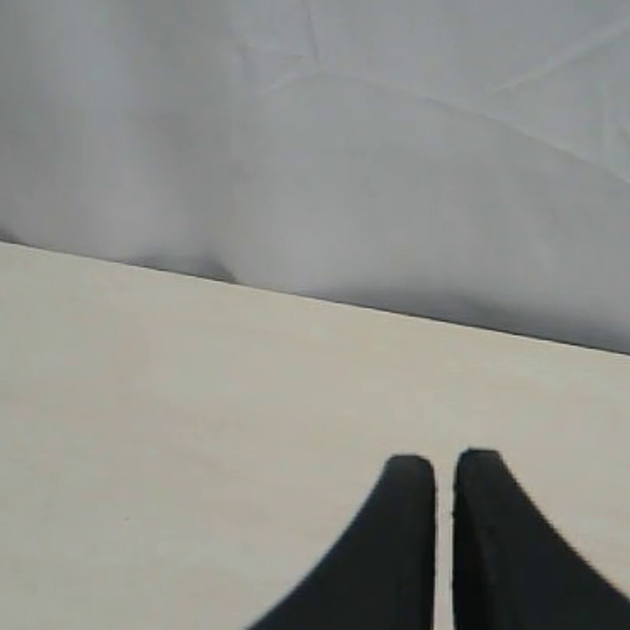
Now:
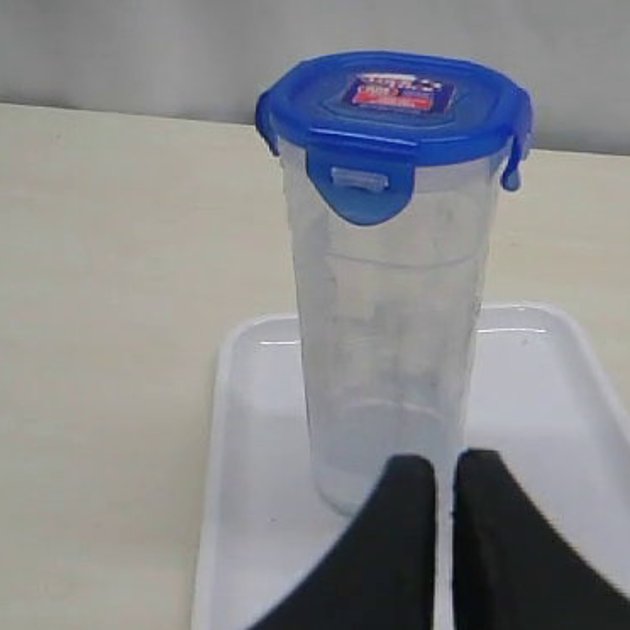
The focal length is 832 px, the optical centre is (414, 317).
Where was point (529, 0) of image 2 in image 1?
[540, 195]
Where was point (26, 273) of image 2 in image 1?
out of view
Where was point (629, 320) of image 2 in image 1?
out of view
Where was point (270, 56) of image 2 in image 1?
[240, 217]
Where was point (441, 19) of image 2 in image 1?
[438, 202]
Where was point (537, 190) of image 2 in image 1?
[531, 420]
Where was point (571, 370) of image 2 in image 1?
out of view
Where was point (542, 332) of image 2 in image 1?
out of view
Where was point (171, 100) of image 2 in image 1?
[127, 245]
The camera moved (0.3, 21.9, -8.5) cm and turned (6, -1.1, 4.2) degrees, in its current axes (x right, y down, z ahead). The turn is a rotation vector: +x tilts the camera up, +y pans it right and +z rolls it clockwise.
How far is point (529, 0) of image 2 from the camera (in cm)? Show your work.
In image 1: (540, 195)
Lens distortion: small
Corrected for the turn = (540, 195) rotated by (-6, 1.1, -4.2) degrees = (549, 273)
Disparity in y = 273 - 0 = 273 px
Pixels from centre = 273 - 317 = -44 px
Depth = (focal length · move down - pixels from centre · move ahead) / disparity = (832 · 21.9 - (-44) · (-8.5)) / 273 = (18220.8 - 374) / 273 = 17846.8 / 273 = 65.4 cm
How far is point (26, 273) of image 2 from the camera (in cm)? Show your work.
In image 1: out of view, so can't triangulate
Estimated depth ≈ 51.2 cm
